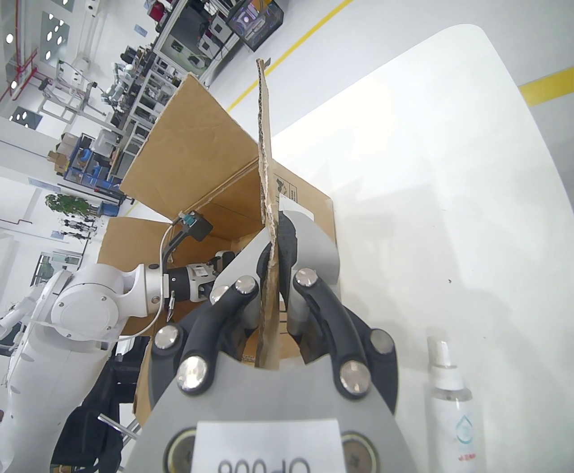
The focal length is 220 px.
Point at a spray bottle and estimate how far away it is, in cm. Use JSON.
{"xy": [453, 403], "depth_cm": 19.6}
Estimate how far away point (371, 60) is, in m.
1.202
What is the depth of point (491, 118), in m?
0.236
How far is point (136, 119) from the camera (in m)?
4.054
